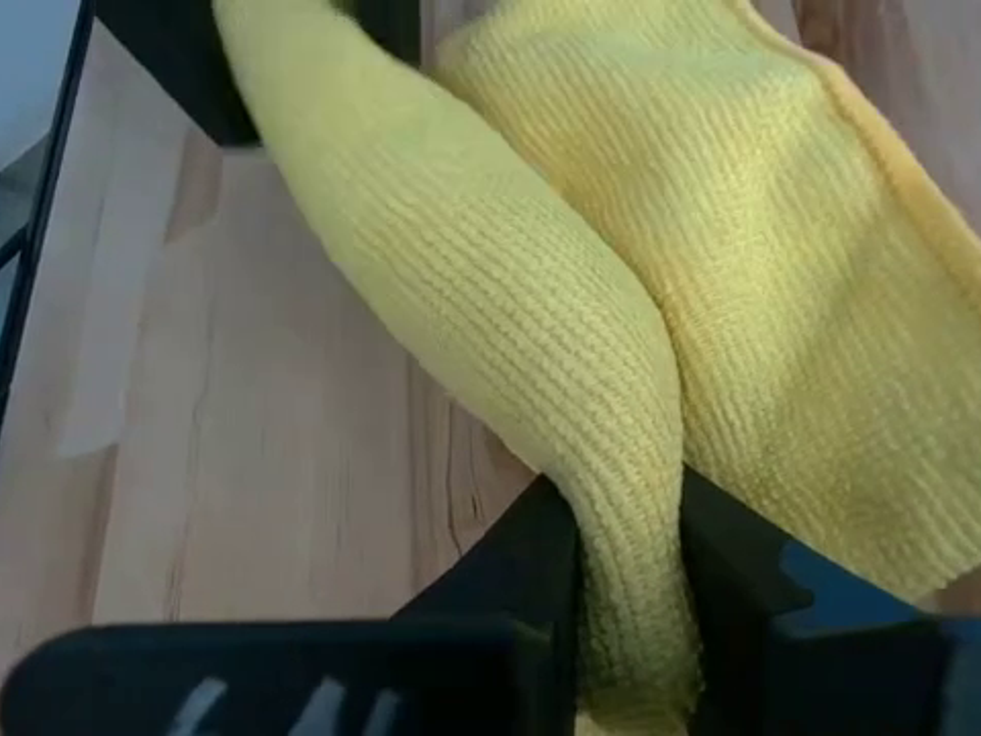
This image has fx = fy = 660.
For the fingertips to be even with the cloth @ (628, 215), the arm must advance 21 millimetres.
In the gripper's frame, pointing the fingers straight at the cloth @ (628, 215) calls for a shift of 1 millimetre to the right and 41 millimetres up.
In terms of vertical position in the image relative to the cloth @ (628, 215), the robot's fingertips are further down.
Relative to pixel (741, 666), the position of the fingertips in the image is higher.
